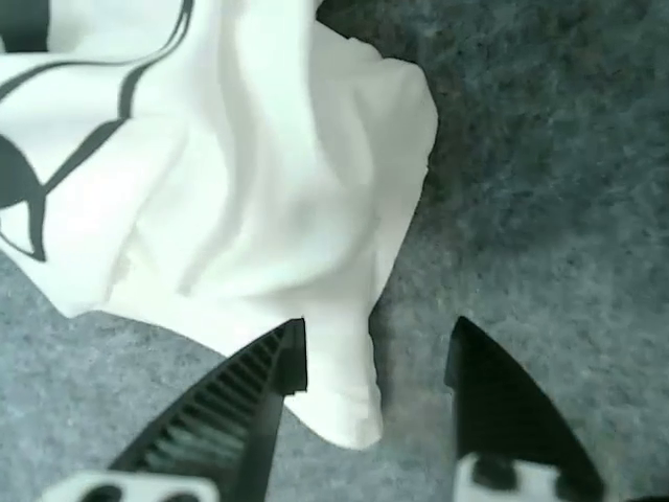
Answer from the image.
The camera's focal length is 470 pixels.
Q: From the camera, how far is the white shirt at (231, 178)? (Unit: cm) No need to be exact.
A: The depth is 11 centimeters.
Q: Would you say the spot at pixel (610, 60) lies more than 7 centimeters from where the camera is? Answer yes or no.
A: yes
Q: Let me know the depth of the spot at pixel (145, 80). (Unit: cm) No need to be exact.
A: Estimated at 9 centimeters.
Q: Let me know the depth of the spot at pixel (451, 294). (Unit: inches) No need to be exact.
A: I'd say 6 inches.
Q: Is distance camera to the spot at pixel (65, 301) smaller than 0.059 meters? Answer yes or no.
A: no
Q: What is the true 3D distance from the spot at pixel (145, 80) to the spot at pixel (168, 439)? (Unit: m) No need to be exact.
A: About 0.07 meters apart.
